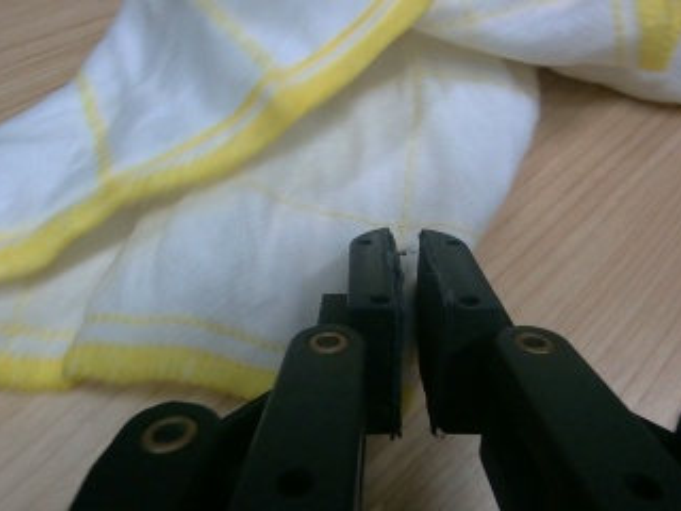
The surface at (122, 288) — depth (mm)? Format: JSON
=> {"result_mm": 91}
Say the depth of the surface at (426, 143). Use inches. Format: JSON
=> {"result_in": 4.9}
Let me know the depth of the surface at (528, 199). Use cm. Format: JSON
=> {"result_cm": 13.0}
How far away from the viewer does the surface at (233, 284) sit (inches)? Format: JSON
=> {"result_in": 3.6}
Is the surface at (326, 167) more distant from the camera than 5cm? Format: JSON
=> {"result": true}
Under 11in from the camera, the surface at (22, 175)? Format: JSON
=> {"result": true}
